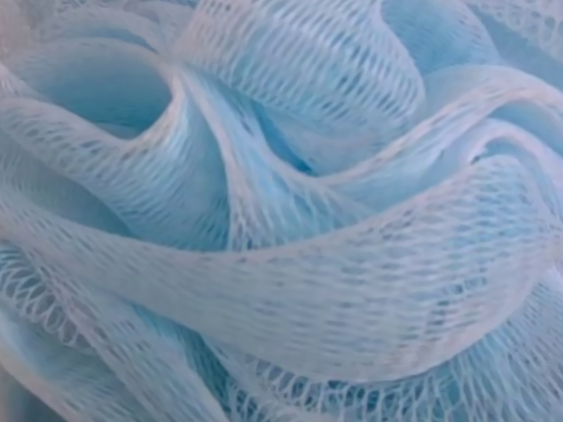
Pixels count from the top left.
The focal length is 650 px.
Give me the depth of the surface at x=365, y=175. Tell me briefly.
The surface at x=365, y=175 sits about 81 millimeters away.
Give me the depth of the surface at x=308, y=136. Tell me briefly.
Estimated at 86 millimeters.
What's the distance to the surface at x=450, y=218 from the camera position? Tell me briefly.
I'd estimate 75 millimeters.
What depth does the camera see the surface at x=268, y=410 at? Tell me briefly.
Roughly 74 millimeters from the viewpoint.
